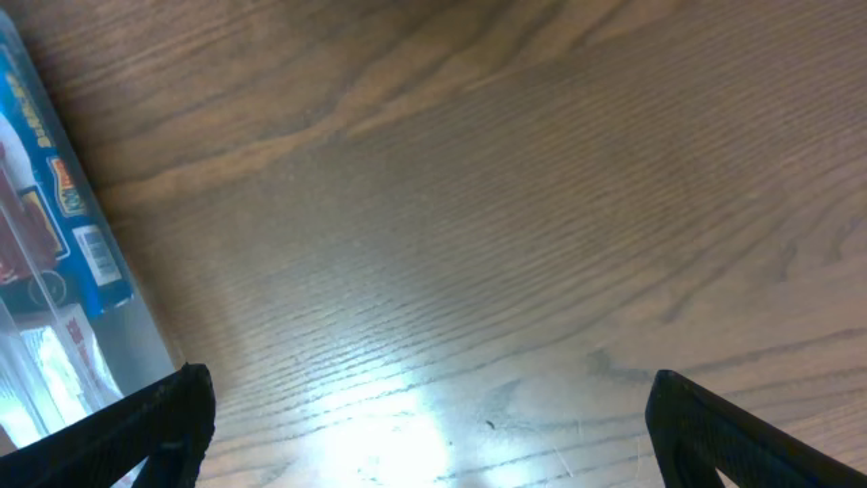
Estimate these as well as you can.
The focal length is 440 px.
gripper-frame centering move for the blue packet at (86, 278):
left 19 centimeters, down 5 centimeters
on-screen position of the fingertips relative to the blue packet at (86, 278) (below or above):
below
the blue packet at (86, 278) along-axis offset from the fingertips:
14 centimeters
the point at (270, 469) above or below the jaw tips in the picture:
below
